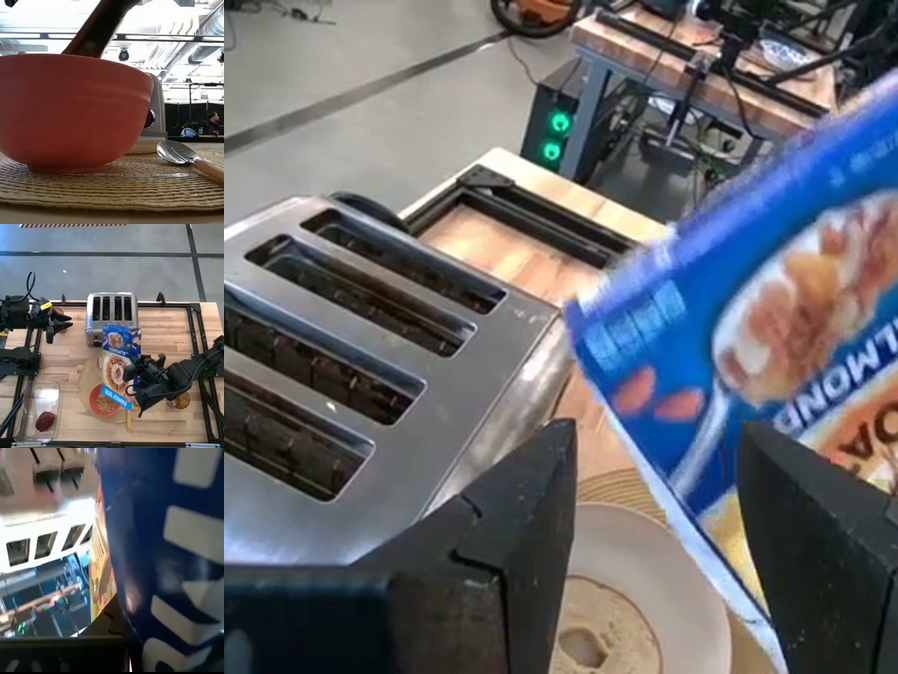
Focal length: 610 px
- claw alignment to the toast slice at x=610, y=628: 0.011 m left and 0.285 m down
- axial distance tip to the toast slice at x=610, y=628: 0.241 m
